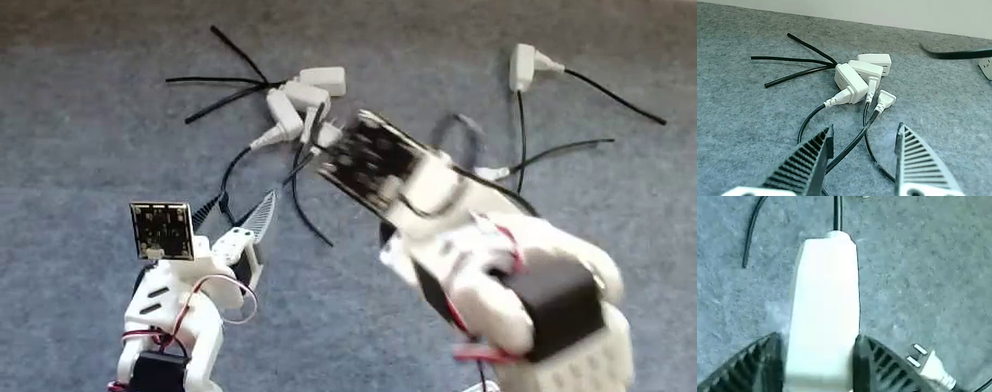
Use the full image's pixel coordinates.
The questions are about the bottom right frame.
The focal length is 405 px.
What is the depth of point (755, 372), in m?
0.11
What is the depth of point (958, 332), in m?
0.36
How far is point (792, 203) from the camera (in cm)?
32.5
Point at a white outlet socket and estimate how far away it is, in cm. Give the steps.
Location: (824, 314)
Endpoints: (790, 317), (859, 317)
Span in the image = 859 - 790 = 69 px
Physical span ~ 2.3 cm
Distance = focal length * physical span / span in the image = 405 * 2.3 / 69 = 13.5 cm
